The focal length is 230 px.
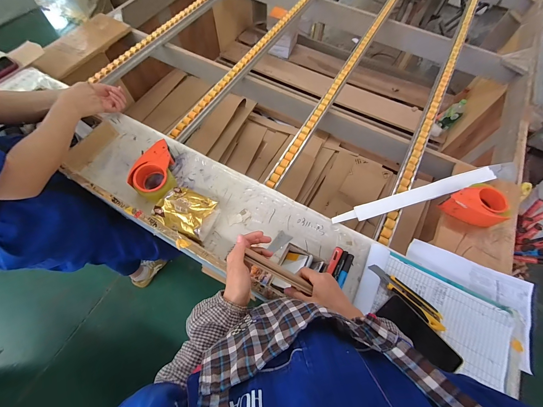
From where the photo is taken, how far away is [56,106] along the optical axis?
1.781 feet

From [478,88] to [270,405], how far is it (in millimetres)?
1859

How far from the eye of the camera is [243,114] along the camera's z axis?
146.2 centimetres

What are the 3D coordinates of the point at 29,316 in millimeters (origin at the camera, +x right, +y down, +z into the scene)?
(-1394, 655, 1336)

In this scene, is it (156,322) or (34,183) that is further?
(156,322)

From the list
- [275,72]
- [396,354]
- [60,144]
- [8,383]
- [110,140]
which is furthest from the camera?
[275,72]

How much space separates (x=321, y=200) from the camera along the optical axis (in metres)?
1.264

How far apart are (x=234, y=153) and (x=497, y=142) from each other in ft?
3.915

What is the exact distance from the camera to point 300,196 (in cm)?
127.3

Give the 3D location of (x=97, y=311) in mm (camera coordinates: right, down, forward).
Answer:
(-998, 622, 1327)

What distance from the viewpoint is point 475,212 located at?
61.2 cm

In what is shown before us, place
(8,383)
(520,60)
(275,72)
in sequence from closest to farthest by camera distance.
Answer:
(520,60), (8,383), (275,72)

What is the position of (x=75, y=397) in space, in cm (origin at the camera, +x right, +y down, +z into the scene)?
(-93.2, 92.4, 110.3)

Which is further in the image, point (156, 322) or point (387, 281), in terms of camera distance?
point (156, 322)

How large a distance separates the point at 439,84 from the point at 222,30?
5.331 feet

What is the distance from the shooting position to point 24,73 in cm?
81.4

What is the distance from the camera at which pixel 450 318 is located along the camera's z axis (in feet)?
1.636

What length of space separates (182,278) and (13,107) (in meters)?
1.065

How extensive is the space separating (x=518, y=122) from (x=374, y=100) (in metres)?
0.978

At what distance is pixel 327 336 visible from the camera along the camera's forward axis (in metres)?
0.272

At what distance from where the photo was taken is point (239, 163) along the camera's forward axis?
4.401 feet

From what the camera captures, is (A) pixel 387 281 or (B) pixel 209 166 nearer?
(A) pixel 387 281

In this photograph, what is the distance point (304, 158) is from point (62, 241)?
113.6 cm
